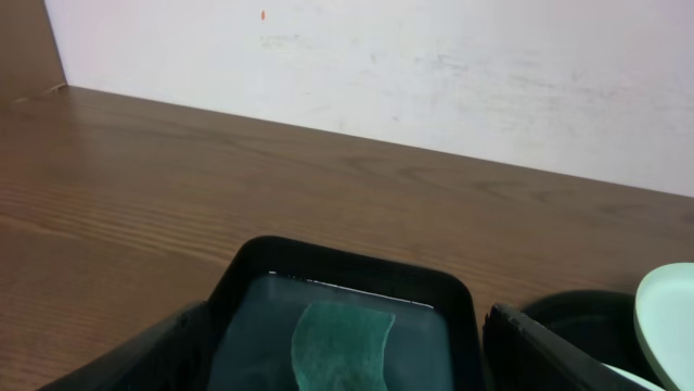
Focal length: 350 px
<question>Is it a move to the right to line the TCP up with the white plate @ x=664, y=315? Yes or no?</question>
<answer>yes</answer>
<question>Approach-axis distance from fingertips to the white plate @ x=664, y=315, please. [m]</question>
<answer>0.160 meters</answer>
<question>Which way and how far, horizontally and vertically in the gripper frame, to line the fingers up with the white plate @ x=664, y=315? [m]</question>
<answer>0.277 meters to the right; 0.157 meters down</answer>
